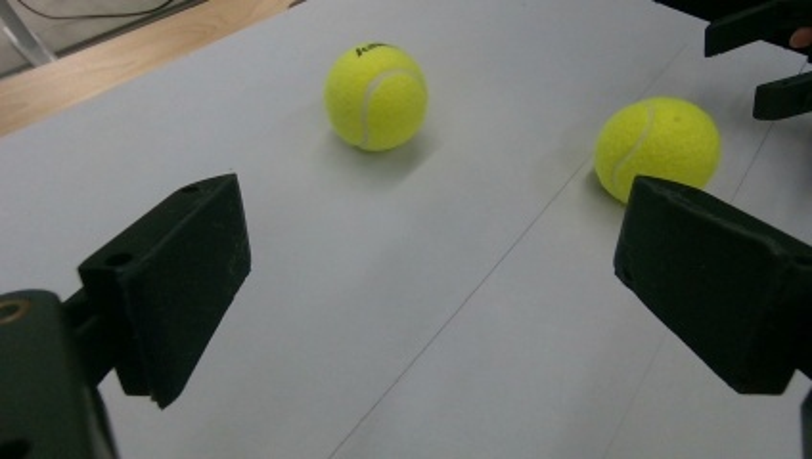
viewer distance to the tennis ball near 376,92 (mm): 239
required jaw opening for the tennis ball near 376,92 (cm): 6.2
